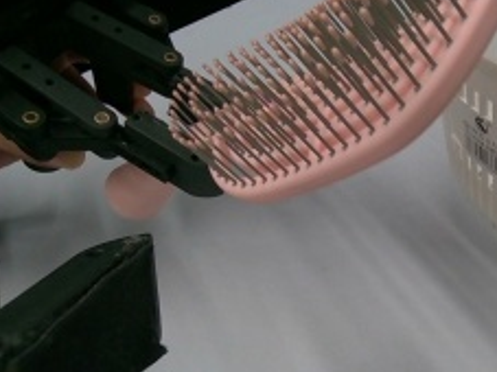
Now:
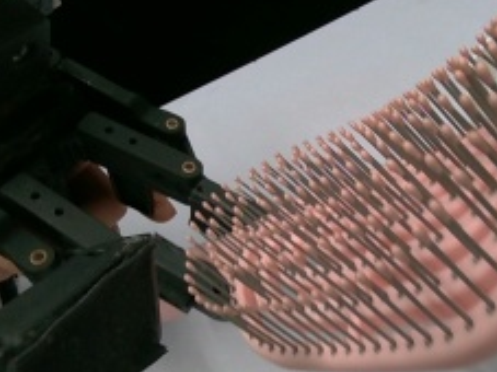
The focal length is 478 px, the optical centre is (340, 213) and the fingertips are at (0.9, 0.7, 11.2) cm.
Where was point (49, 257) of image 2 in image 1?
[40, 118]
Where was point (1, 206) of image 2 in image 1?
out of view
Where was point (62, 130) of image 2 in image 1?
[50, 14]
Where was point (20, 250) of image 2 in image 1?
[13, 110]
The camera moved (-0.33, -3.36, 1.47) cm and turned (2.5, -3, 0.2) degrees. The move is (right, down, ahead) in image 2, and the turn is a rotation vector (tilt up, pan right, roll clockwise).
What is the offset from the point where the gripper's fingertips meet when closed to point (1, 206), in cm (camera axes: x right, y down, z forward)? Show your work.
In image 1: out of view, so can't triangulate
Depth ≈ 15.9 cm
Right of the camera = (x - centre x) × depth / focal length = (1 - 340) × 15.9 / 478 = -11.3 cm
Down from the camera = (y - centre y) × depth / focal length = (206 - 213) × 15.9 / 478 = -0.2 cm
From the fingertips = (right, down, depth) - fingertips = (-11.3, -0.2, 15.9) - (0.9, 0.7, 11.2) = (-12.2, -0.9, 4.7) cm
If I closed now, would that point be between the fingertips? no
